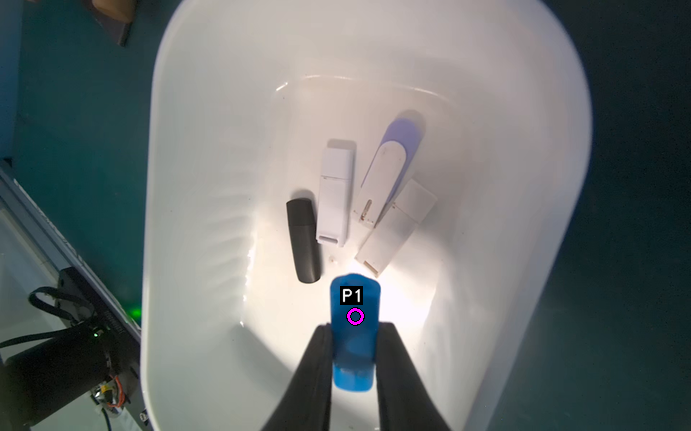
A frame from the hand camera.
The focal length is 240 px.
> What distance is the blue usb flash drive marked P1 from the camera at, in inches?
3.3
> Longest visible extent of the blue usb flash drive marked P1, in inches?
1.6
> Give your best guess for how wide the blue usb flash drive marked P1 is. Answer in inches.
0.6
